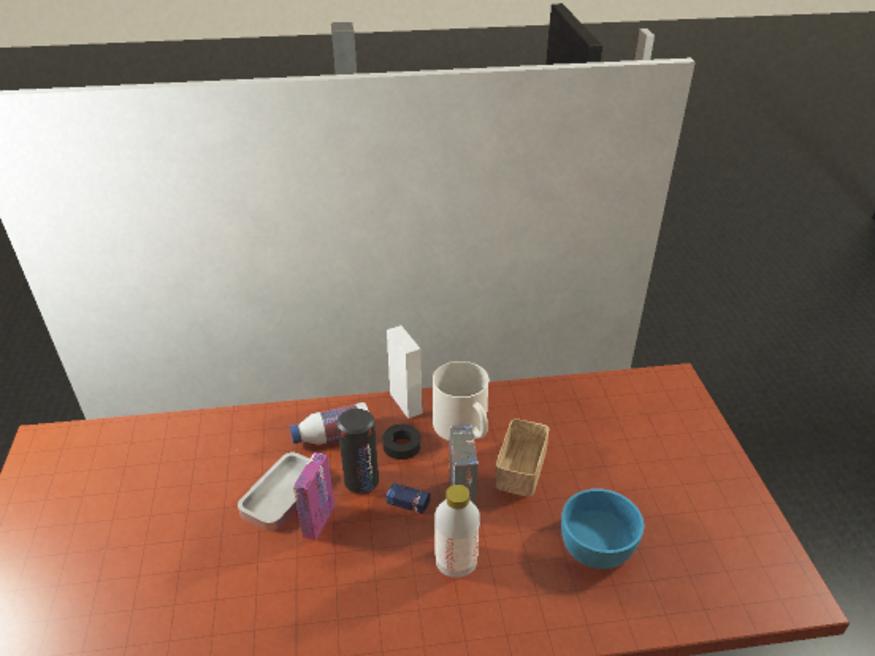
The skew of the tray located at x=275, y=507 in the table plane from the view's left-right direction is 61°.
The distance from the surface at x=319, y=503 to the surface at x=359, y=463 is 8.1 centimeters.
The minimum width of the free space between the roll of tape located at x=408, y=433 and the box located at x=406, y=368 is 3.2 centimeters.
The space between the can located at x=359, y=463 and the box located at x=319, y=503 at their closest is 3.3 centimeters.
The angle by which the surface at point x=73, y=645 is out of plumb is 90°.
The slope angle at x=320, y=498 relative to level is 90°.
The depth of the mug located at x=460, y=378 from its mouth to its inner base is 9.4 centimeters.
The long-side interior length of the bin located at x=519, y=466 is 10.8 centimeters.
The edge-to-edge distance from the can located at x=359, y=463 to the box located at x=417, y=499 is 2.6 centimeters.
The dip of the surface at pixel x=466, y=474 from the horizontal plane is 90°.
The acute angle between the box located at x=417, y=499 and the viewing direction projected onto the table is 70°.
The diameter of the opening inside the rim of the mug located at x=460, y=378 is 8.5 centimeters.
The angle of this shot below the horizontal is 37°.
